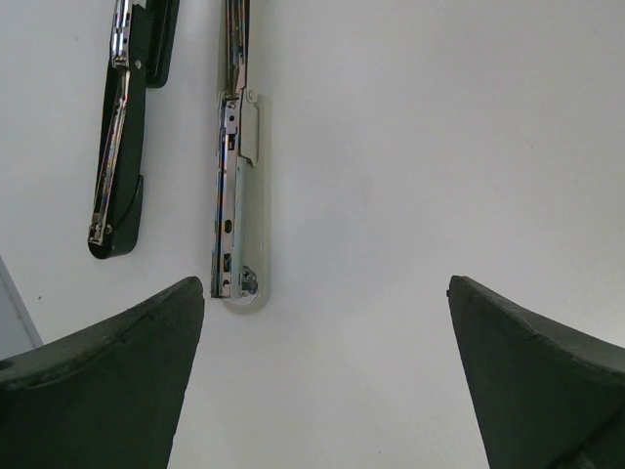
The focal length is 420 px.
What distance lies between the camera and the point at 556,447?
79 mm

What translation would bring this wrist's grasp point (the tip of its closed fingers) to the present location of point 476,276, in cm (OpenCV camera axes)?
(9.4, 0.7, 10.1)

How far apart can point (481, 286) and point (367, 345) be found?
15.7 centimetres

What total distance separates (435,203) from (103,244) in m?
0.236

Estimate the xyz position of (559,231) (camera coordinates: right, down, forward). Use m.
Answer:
(0.143, -0.002, 0.236)

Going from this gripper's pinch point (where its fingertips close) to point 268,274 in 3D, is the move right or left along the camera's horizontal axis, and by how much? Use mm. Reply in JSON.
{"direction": "left", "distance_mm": 36}

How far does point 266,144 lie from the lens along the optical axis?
0.299 m

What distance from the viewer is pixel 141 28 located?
0.305 m

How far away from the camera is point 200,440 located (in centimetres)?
31.3

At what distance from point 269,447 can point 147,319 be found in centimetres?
22.8

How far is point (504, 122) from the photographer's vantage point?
9.73 inches

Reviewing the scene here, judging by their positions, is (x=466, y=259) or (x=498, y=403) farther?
(x=466, y=259)

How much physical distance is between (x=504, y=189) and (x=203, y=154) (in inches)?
8.26

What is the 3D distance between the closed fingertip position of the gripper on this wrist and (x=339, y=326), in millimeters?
137

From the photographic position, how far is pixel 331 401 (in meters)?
0.280

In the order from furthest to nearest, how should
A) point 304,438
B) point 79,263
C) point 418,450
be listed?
point 79,263, point 304,438, point 418,450

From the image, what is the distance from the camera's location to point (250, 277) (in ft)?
0.949

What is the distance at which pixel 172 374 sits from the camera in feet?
0.395

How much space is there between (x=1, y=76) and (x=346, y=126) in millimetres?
331

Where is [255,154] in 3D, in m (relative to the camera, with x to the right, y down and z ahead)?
(-0.039, -0.054, 0.289)

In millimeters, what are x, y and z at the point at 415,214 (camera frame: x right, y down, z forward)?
(65, -13, 264)

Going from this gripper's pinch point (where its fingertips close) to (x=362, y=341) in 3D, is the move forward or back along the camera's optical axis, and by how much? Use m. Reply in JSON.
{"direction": "forward", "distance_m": 0.124}

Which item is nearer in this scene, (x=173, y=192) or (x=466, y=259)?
(x=466, y=259)

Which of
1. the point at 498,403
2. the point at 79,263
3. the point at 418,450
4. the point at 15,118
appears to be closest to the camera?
the point at 498,403

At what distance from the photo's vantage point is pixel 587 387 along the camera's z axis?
0.069 metres

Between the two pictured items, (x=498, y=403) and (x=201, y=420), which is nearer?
(x=498, y=403)

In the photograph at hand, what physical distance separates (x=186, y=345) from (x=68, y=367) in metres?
0.058
